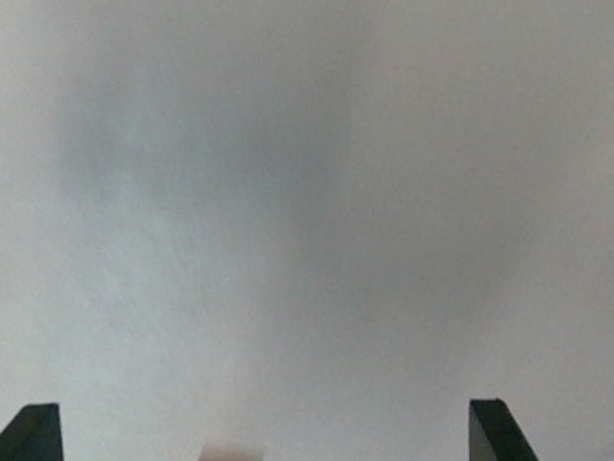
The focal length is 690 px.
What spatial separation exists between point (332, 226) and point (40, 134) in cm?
13.5

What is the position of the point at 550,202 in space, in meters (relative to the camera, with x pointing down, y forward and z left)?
(-0.014, 0.331, -0.117)

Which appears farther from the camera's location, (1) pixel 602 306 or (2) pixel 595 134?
(1) pixel 602 306

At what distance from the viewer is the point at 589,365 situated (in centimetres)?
40.0

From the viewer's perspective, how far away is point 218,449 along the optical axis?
0.408 m

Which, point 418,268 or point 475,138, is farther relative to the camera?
point 418,268

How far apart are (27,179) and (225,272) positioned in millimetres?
100

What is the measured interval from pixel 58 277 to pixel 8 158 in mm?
65

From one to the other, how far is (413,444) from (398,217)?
16.5cm

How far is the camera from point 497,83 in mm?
291

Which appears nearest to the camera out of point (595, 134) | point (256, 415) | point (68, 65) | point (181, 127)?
point (68, 65)

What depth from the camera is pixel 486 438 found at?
13.6 centimetres

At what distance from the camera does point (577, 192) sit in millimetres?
329

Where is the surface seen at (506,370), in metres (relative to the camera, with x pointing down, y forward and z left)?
(0.078, 0.395, -0.111)

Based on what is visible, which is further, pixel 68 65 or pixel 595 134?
pixel 595 134

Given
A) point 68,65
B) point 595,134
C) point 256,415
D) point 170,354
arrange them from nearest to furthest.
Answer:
point 68,65
point 595,134
point 170,354
point 256,415

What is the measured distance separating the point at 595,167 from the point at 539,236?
1.73 inches

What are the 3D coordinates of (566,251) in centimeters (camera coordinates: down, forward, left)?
(1.0, 34.9, -13.1)

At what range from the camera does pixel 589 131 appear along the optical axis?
310 millimetres

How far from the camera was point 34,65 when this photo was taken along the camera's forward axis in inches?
10.54

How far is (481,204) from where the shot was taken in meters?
0.327

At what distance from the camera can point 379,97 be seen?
0.290m

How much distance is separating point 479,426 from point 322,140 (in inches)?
7.03
